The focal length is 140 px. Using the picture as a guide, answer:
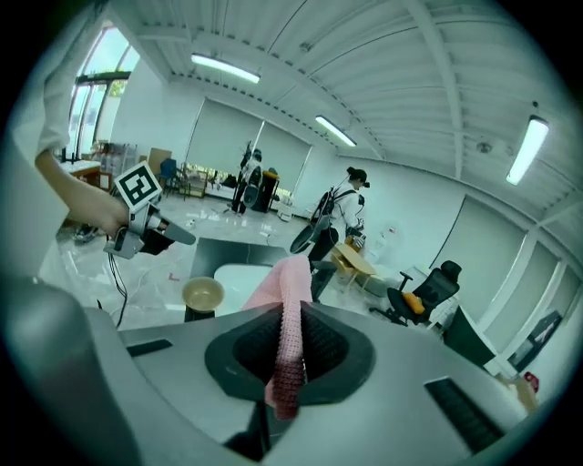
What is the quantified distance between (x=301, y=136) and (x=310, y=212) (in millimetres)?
2545

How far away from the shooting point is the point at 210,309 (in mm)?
305

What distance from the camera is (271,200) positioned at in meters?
3.992

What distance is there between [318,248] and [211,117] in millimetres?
4078

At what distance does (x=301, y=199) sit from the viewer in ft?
15.690

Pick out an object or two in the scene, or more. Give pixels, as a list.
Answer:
- cloth [290,309]

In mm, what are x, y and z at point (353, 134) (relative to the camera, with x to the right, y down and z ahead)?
(1526, -2567, 2899)

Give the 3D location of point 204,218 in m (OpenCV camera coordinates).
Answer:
(-1.689, -0.293, 2.318)

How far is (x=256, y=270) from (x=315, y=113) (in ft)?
12.400

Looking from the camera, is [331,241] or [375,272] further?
[375,272]

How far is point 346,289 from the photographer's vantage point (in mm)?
2023

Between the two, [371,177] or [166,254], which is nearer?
[166,254]

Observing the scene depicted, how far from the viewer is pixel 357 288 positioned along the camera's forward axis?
84.63 inches

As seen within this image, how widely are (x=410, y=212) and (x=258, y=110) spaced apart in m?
4.592

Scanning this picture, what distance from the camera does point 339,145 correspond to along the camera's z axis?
4.051 metres

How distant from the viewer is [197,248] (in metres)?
0.533

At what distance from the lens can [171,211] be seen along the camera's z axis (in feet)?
6.737

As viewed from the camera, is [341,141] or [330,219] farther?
[341,141]
